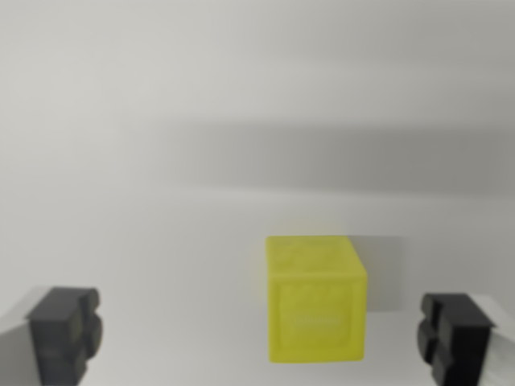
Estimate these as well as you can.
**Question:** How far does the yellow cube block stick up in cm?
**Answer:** 5.4 centimetres

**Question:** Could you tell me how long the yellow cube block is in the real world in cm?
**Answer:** 7.5 centimetres

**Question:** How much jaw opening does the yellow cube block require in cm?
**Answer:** 5.3 centimetres

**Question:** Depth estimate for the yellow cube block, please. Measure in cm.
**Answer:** 21.8 centimetres

